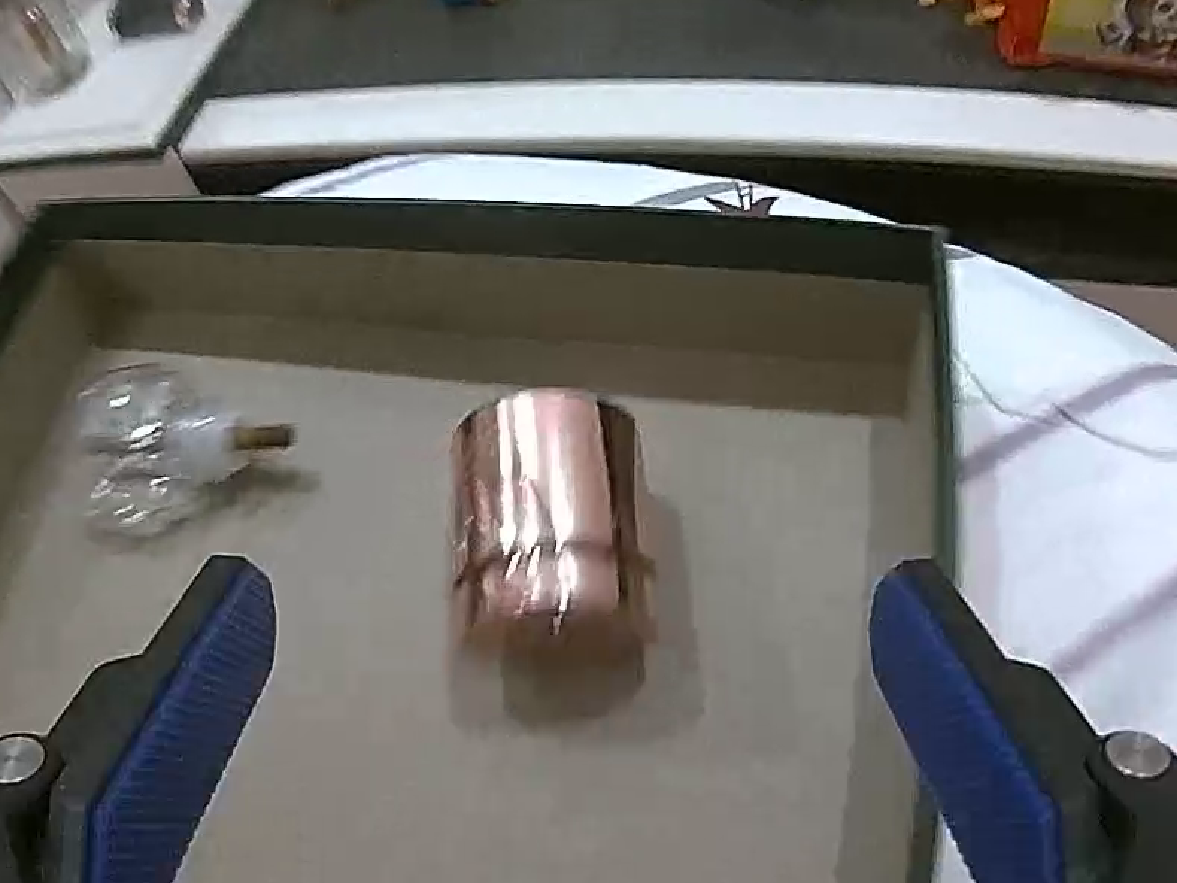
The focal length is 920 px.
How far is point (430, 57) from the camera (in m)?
0.914
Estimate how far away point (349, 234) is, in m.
0.254
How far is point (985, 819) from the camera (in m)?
0.077
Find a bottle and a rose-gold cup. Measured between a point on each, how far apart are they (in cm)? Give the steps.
Bottle: pixel (49, 48), depth ~ 92.6 cm
Rose-gold cup: pixel (548, 466), depth ~ 19.5 cm
Difference in the image plane ~ 70.7 cm
Depth difference = 92.6 - 19.5 = 73.1 cm
Distance = sqrt(difference in the image plane**2 + depth difference**2) = sqrt(70.7**2 + 73.1**2) = 101.7 cm
